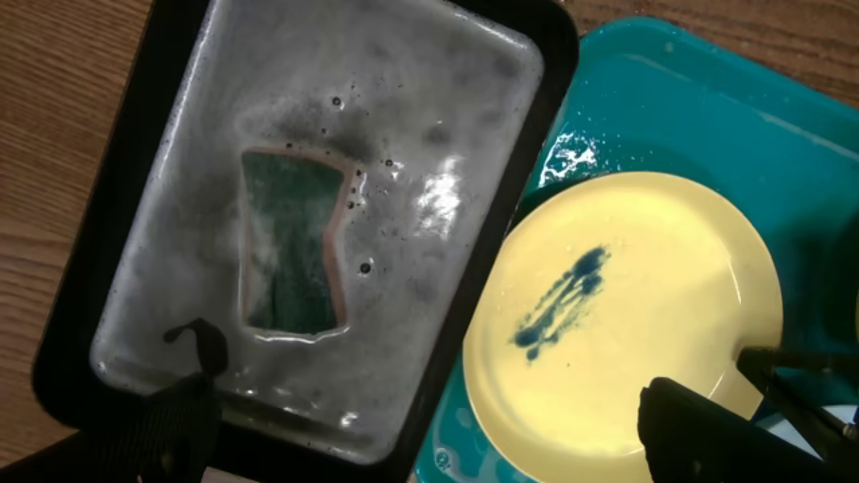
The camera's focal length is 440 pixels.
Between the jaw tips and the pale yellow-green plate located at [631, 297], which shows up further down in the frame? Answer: The jaw tips.
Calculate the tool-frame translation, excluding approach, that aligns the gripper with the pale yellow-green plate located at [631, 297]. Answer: 0.122 m to the right and 0.073 m down.
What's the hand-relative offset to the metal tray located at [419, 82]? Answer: 0.006 m to the left, 0.046 m up and 0.181 m forward.
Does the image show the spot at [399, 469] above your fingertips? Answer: No.
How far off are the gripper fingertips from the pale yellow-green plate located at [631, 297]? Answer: 0.207 m.
